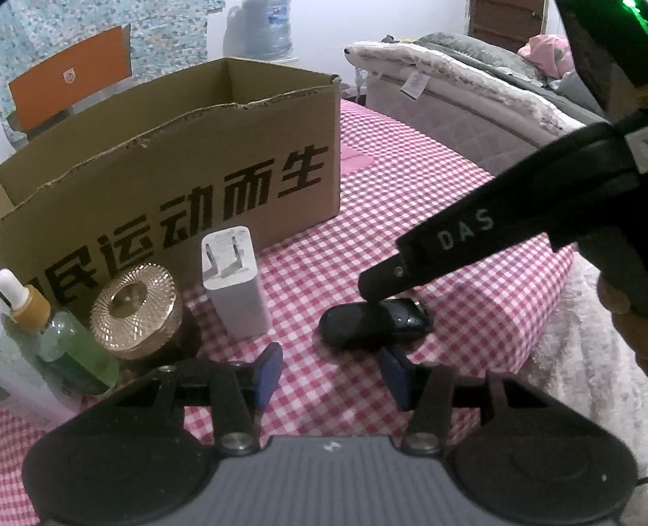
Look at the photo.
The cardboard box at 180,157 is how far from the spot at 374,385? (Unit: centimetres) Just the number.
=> 16.1
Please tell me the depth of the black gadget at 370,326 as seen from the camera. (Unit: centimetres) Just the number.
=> 16.4
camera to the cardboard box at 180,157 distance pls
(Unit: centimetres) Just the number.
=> 15.0
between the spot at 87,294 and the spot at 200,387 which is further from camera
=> spot at 87,294
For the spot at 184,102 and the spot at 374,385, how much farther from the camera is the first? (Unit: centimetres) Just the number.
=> 15.1
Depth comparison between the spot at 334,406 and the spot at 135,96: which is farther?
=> spot at 135,96
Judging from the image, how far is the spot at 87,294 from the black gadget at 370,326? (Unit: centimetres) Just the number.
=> 17.5
